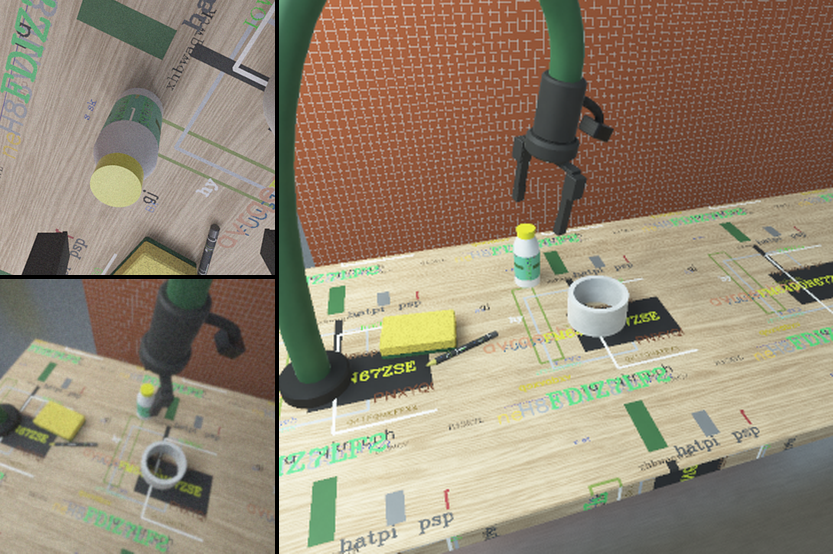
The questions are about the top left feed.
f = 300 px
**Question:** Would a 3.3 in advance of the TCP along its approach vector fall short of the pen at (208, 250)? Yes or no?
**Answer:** yes

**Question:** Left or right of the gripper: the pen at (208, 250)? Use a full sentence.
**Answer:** In this image, the pen at (208, 250) sits on the gripper's right.

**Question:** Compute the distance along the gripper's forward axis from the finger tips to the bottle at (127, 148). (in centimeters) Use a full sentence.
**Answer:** Counting only the direction the gripper points, the bottle at (127, 148) is ahead of the jaw tips by 5.5 cm.

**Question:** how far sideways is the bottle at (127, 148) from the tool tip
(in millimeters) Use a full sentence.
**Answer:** The lateral shift required before the jaws line up with the bottle at (127, 148) is 17 mm to the left.

